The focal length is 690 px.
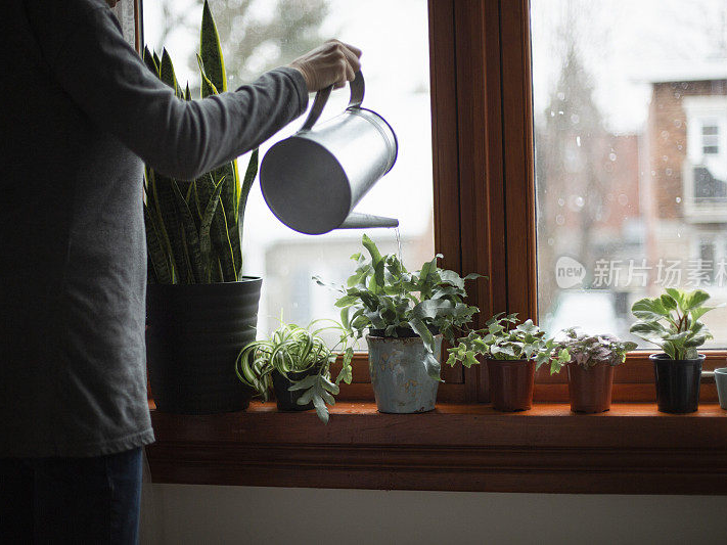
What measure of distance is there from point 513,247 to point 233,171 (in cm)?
59

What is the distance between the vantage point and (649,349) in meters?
1.42

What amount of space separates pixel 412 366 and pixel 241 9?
2.93 ft

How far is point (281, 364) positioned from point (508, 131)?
66cm

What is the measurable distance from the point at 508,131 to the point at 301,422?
730mm

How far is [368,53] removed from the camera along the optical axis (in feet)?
4.95

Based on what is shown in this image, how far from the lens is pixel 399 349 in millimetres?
1314

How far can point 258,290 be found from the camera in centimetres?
141

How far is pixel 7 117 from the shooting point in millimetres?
821

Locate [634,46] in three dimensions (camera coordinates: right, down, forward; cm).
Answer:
(55, -46, 139)

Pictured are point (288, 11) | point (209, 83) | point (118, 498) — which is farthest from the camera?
point (288, 11)

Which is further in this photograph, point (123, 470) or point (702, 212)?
point (702, 212)

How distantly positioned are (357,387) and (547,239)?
515mm

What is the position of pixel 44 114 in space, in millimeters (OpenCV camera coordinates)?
(-374, -186, 815)

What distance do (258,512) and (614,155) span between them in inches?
41.4

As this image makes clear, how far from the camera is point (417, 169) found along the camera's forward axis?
1.50 metres

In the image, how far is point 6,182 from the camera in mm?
820

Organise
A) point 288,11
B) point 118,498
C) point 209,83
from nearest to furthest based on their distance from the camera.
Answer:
point 118,498
point 209,83
point 288,11

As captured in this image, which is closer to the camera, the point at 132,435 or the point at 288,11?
the point at 132,435

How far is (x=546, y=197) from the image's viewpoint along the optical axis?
1438 millimetres

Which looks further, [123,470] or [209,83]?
[209,83]

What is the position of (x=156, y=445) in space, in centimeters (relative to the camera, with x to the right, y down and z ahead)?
(-43, 36, 144)

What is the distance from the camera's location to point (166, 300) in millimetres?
1336
